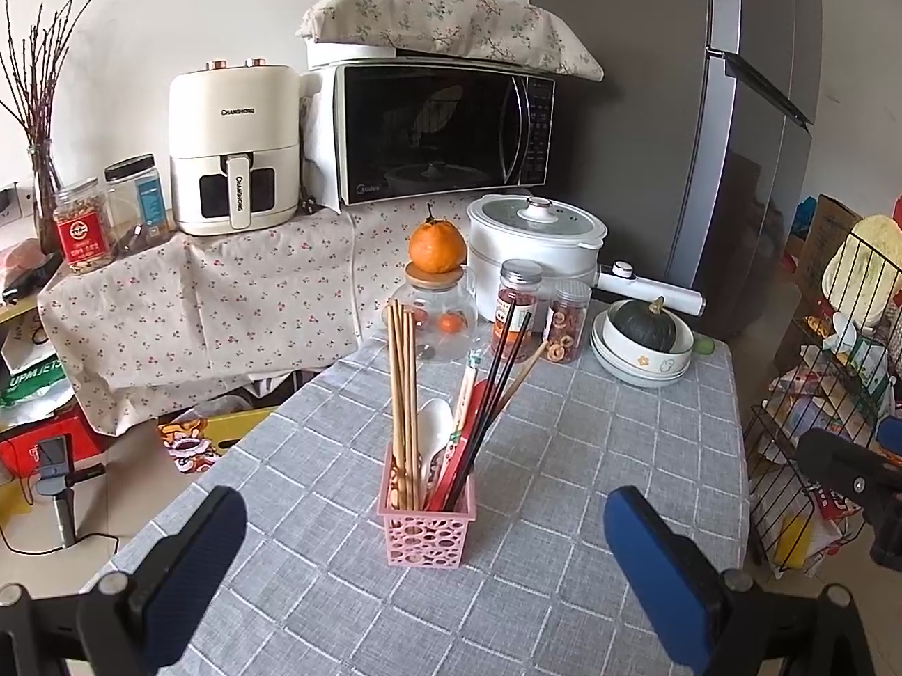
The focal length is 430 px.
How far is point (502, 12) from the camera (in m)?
0.54
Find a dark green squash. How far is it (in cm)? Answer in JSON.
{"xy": [645, 322], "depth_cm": 55.2}
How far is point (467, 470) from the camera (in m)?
0.35
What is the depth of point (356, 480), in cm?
45.7
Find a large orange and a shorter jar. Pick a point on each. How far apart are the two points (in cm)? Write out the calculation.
Large orange: at (436, 247), depth ≈ 54.6 cm
Shorter jar: at (572, 294), depth ≈ 57.4 cm
Offset across the image ≈ 20.1 cm
Depth offset = 57.4 − 54.6 = 2.8 cm
Straight-line distance = √(offset across the image² + depth offset²) = √(20.1² + 2.8²) = 20.3 cm
